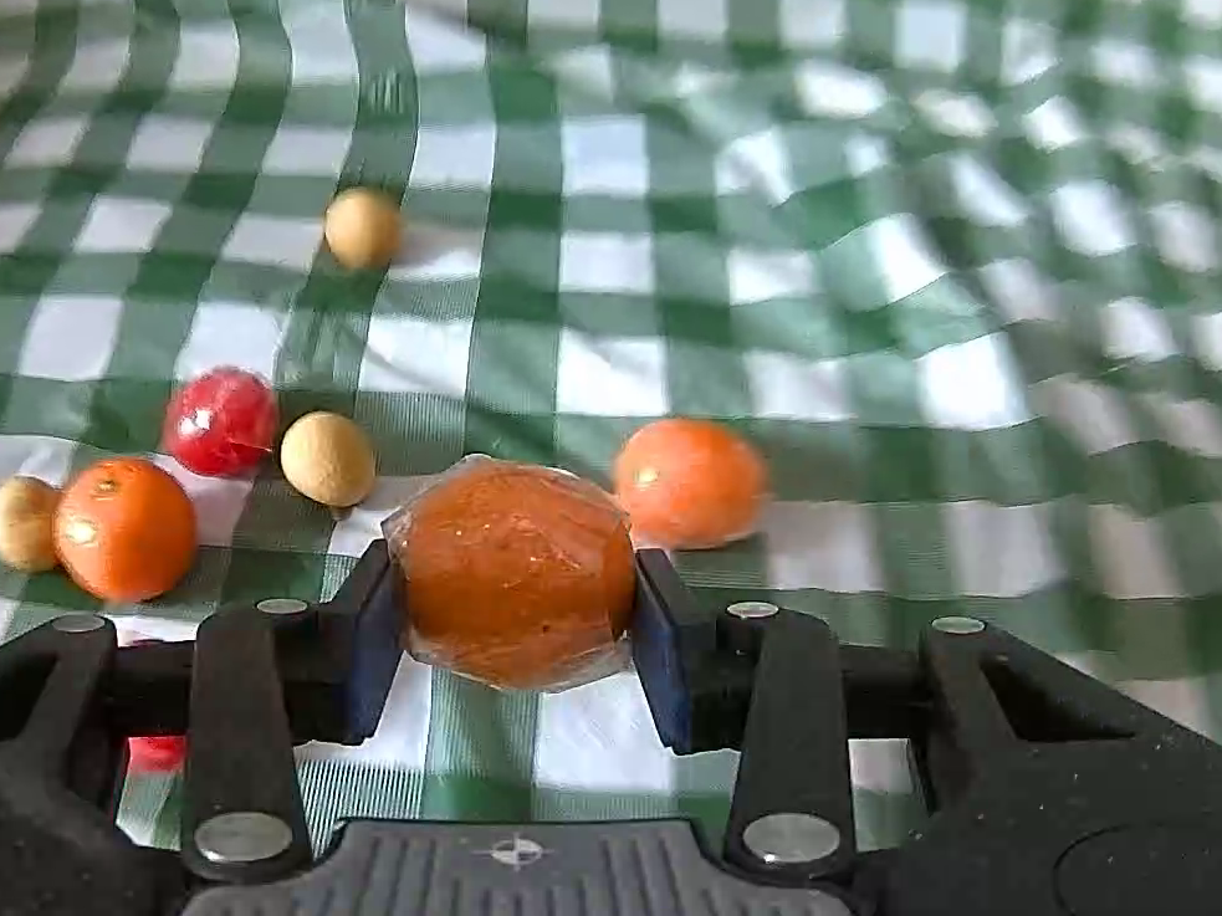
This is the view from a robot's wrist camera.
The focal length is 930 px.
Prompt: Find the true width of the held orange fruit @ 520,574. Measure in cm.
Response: 3.2 cm

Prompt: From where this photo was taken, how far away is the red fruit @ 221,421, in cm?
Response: 24.5 cm

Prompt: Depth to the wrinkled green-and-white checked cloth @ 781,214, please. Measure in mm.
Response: 336 mm

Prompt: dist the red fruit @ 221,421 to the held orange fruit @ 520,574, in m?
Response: 0.149 m

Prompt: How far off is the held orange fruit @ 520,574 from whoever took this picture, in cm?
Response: 12.1 cm

